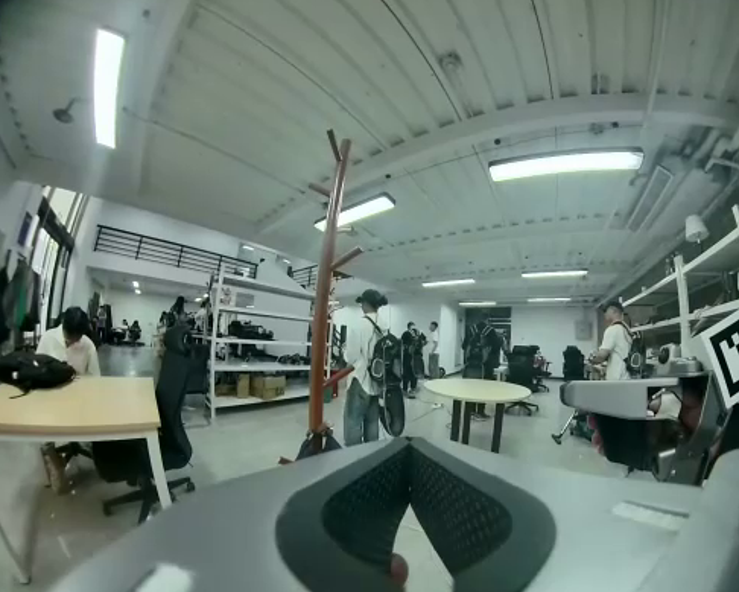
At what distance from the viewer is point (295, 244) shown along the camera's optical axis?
14.826 ft

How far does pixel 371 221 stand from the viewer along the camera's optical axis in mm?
3523

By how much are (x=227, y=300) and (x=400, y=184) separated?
104.20 inches

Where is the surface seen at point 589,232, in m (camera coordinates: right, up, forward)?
(3.047, 1.050, 2.378)

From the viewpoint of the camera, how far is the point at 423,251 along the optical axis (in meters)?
4.190

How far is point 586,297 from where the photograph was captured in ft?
14.765

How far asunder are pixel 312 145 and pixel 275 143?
0.362 metres

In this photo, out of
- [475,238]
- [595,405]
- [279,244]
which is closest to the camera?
[595,405]

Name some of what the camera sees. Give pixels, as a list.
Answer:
- rack [329, 294]
- cap [323, 440]

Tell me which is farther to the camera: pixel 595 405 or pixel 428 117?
pixel 428 117

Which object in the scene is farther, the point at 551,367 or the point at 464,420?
the point at 551,367

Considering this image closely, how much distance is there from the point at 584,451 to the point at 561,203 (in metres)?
3.049

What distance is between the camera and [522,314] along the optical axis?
17.890ft

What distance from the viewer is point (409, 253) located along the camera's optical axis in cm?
434.5

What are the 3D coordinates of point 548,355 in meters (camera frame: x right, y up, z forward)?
(4.819, -1.509, 4.925)

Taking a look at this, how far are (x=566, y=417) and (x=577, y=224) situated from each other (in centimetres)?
308.7

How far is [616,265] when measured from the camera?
327.4 centimetres

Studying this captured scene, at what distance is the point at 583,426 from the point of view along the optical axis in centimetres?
179.7
